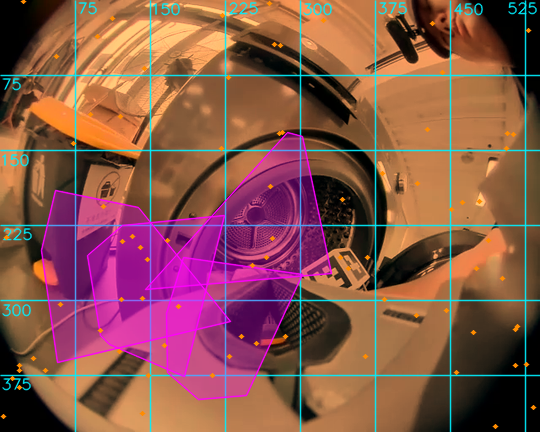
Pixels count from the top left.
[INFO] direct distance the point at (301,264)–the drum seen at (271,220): 278 mm
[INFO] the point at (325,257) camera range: 181 mm
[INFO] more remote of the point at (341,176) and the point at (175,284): the point at (341,176)
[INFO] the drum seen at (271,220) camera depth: 678 mm
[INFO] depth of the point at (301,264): 637 mm
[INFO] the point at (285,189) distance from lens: 662 mm
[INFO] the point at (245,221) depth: 632 mm
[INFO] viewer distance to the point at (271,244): 695 mm
